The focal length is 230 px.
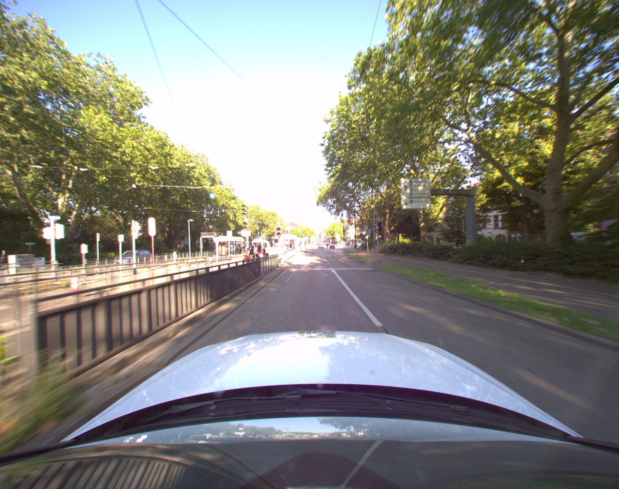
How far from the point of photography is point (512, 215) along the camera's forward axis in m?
25.3

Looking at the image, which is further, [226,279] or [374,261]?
[374,261]

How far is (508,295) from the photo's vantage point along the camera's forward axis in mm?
6194

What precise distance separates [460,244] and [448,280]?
24.1 ft

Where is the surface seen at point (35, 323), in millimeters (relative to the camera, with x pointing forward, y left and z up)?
(2155, 2591, -737)

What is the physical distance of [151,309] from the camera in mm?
3660

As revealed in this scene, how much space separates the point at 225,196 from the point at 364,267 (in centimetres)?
4079

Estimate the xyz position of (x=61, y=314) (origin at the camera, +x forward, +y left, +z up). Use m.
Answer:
(2.37, 2.58, -0.72)

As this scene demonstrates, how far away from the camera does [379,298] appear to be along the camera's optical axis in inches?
269

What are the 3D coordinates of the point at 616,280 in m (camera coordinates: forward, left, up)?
(7.13, -9.30, -1.14)

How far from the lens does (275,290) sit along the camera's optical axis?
813 centimetres

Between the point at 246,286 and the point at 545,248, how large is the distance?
1191 centimetres

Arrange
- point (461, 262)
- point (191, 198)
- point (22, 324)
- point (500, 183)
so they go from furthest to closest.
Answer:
point (191, 198) > point (500, 183) > point (461, 262) > point (22, 324)

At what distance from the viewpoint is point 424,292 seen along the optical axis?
7.46m

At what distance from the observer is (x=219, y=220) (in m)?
54.9

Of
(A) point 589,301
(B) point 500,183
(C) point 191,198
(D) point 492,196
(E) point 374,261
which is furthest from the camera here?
(C) point 191,198

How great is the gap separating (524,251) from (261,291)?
11.3 meters

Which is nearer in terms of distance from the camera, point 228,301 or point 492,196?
point 228,301

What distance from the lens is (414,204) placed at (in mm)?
14405

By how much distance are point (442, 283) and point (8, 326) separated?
9878mm

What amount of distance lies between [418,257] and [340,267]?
833 centimetres

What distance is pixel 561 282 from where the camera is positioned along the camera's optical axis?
25.0 ft

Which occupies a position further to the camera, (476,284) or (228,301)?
(476,284)
